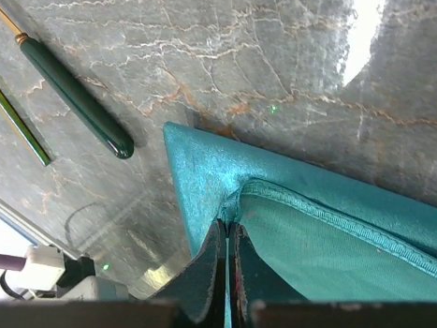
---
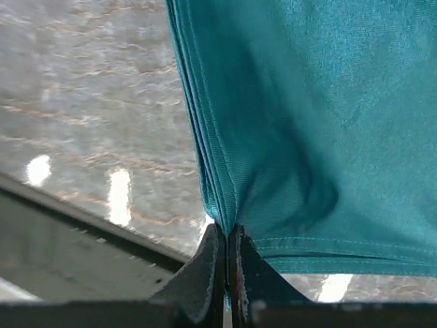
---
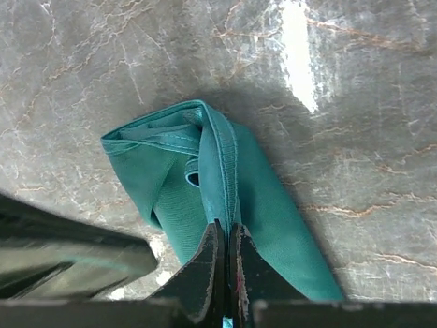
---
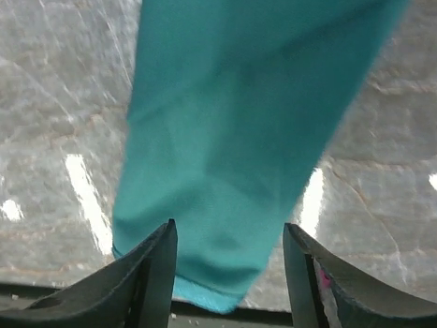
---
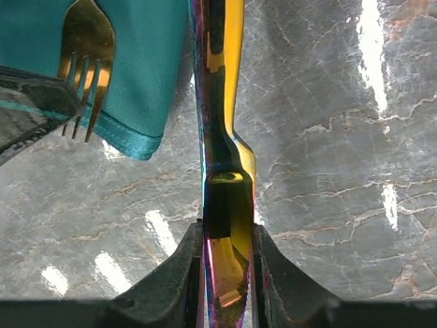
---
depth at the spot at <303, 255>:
228 mm.
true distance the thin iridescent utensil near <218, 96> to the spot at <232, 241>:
54 mm.
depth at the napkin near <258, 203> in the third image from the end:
180 mm.
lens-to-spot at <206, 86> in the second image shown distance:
176 mm.
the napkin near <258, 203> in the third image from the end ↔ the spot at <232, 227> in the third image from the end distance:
45 mm.
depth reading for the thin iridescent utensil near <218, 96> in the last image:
122 mm.
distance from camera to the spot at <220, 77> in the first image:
143 mm.
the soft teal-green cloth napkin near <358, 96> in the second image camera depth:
171 mm.
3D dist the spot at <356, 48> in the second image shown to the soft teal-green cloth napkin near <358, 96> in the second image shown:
22 mm.
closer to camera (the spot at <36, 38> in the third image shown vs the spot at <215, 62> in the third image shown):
The spot at <215, 62> in the third image shown.
